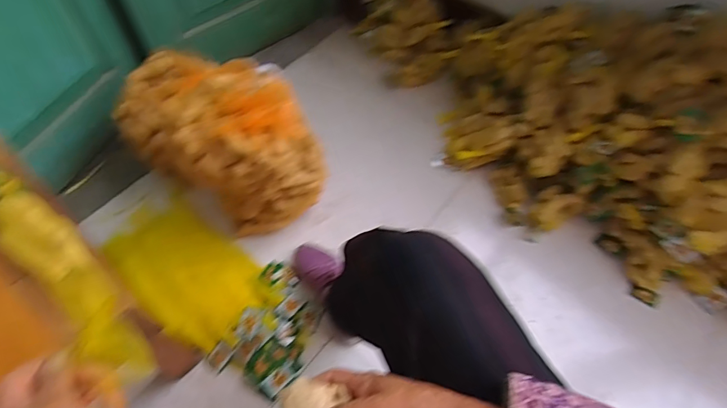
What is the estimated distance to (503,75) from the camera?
1.182 metres

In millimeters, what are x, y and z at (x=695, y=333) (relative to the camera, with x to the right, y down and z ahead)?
(739, 291, 967)

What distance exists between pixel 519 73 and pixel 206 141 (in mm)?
803

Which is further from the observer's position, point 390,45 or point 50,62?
point 390,45

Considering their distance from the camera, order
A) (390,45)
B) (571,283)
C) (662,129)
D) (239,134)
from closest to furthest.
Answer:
(239,134)
(662,129)
(571,283)
(390,45)

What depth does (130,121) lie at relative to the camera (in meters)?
0.892

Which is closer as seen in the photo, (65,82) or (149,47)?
(65,82)

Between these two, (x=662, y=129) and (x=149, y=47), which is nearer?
(x=662, y=129)

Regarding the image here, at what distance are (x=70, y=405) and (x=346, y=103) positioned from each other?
1112 millimetres

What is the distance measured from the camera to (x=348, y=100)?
4.299 ft

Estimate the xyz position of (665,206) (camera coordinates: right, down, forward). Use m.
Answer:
(0.643, 0.007, 0.936)

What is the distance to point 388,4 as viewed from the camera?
138.2cm

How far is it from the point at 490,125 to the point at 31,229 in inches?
38.20

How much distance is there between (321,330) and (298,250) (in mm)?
188

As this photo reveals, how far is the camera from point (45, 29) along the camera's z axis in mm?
887

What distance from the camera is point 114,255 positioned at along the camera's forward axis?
0.850m

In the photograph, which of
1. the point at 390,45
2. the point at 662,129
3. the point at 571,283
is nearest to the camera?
the point at 662,129

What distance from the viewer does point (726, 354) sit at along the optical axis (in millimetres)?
953

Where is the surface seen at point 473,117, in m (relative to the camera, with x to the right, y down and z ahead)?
(0.289, -0.227, 1.144)

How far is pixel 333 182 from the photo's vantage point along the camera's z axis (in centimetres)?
119.5

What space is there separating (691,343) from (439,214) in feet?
2.034

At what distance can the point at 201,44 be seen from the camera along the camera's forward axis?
1.370 meters

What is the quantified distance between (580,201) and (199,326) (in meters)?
0.916
